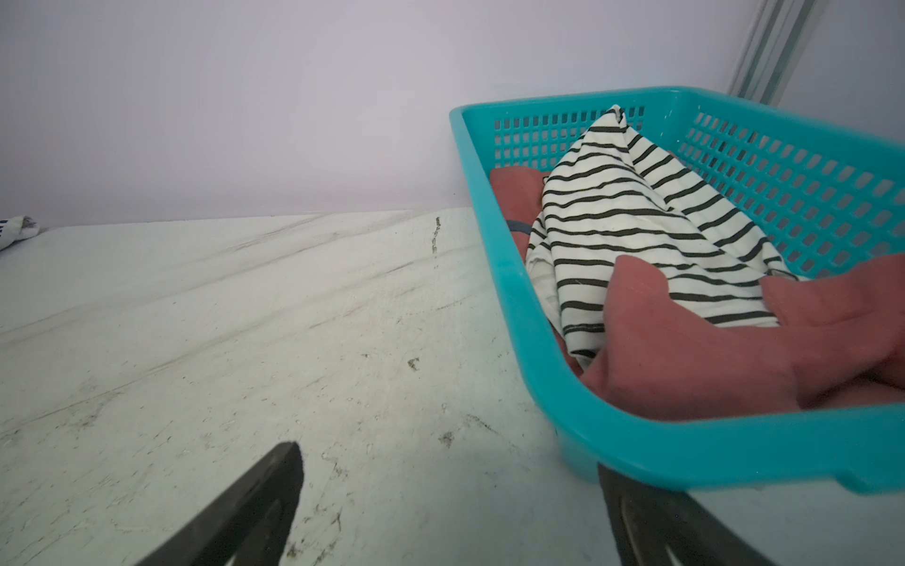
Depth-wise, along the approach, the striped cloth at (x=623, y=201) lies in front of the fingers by 21 cm.
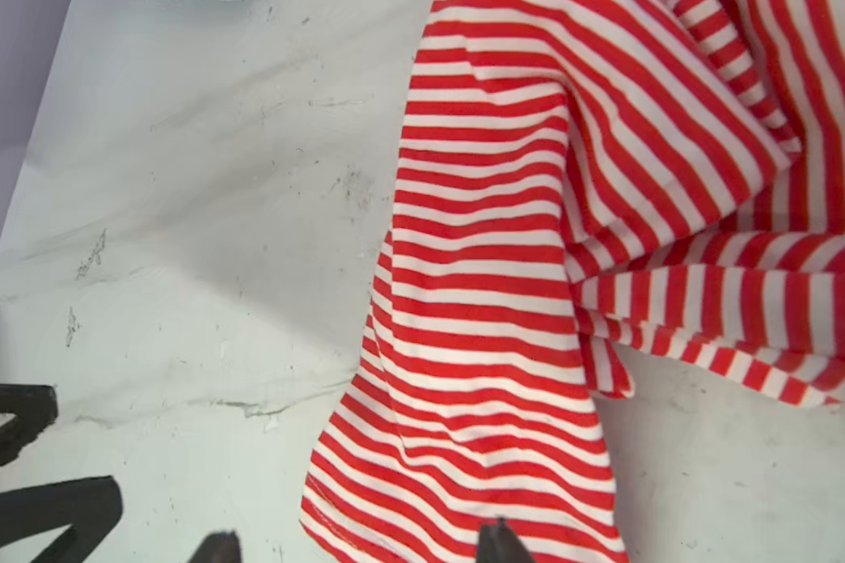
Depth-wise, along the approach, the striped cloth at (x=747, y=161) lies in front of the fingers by 9 cm.
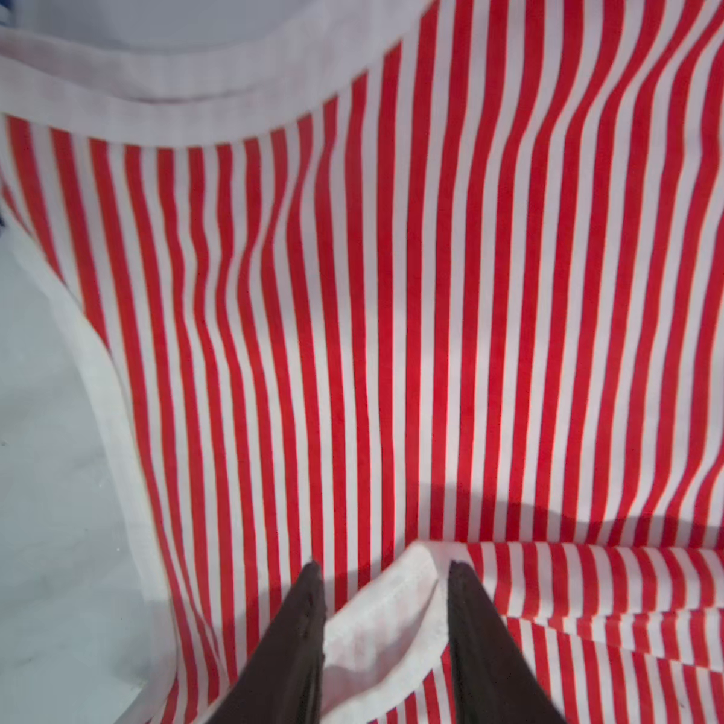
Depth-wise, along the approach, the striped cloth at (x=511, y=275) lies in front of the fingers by 7 cm.
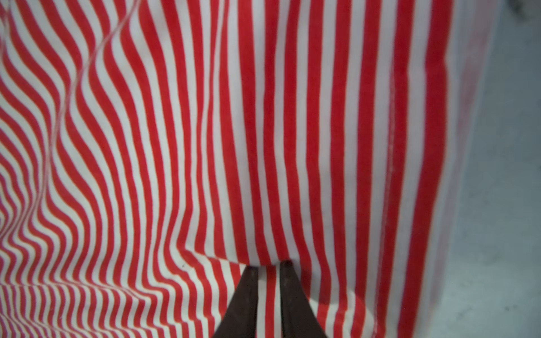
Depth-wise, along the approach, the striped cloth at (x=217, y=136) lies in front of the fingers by 2 cm.
